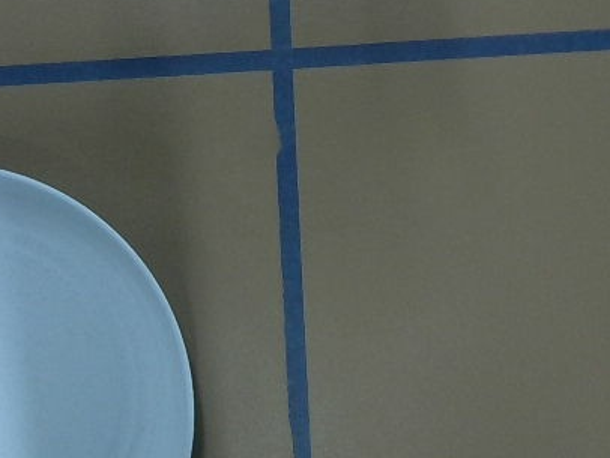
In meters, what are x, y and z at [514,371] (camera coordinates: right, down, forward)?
(0.102, 0.069, 0.357)

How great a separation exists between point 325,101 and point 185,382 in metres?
0.151

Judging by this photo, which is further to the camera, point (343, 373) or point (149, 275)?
point (343, 373)

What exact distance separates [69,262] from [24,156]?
0.189 ft

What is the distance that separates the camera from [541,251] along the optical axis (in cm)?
35.2

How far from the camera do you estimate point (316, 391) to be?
35.3 cm

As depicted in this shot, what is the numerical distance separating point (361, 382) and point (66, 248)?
15.9cm

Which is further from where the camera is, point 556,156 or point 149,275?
point 556,156

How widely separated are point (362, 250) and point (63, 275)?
148mm

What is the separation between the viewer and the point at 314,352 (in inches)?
13.83

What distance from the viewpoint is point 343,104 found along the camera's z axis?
0.339 metres

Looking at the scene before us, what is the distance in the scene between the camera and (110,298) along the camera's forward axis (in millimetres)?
336

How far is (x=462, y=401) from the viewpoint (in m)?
0.357

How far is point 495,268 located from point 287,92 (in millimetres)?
133

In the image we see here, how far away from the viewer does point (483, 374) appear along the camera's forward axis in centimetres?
35.6

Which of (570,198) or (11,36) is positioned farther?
(570,198)

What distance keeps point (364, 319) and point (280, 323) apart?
41 mm

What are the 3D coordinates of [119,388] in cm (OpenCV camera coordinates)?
(-9.2, 7.9, 34.4)

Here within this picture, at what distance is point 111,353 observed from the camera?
1.123 ft

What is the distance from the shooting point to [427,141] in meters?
0.343

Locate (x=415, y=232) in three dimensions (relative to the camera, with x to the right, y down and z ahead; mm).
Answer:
(54, 1, 348)
